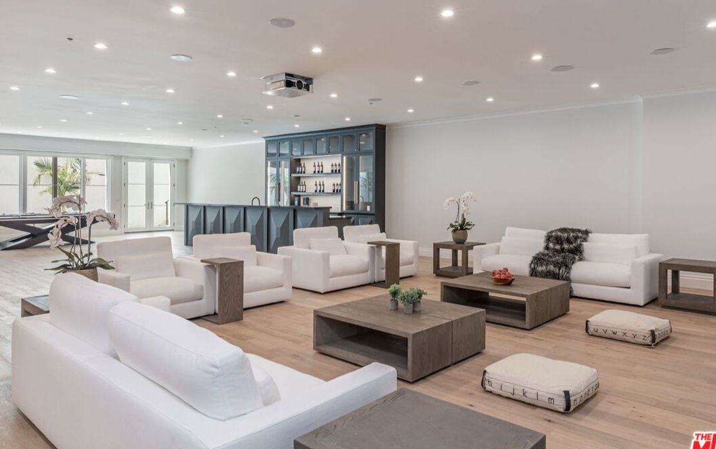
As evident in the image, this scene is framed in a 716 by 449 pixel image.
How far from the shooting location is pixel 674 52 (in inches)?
202

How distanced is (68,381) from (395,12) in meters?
3.48

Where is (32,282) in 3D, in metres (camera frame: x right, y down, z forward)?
(-4.64, 0.83, 6.97)

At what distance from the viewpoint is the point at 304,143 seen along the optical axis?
464 inches

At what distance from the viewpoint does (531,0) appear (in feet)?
12.4

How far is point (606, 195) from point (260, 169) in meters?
9.09

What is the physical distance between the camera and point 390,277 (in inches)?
268

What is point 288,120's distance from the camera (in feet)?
32.5

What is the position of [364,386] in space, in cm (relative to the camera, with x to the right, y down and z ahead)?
(2, 62, 186)

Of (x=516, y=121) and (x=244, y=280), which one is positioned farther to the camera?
(x=516, y=121)

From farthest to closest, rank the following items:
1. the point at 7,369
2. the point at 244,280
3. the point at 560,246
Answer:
the point at 560,246
the point at 244,280
the point at 7,369

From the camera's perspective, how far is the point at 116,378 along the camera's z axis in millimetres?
1879

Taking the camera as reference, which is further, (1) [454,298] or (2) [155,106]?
(2) [155,106]

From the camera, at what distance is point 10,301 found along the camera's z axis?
5753mm

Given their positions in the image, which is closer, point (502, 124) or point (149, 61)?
point (149, 61)

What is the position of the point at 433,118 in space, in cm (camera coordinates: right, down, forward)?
(146, -207, 955)

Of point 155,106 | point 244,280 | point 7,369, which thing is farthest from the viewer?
point 155,106

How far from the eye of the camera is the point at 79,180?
46.3 ft

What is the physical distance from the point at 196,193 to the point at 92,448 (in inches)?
587

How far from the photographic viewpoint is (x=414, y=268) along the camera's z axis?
7.66 meters

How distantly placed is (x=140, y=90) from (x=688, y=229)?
320 inches

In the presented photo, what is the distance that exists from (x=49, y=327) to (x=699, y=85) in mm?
7748

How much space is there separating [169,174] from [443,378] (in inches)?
574
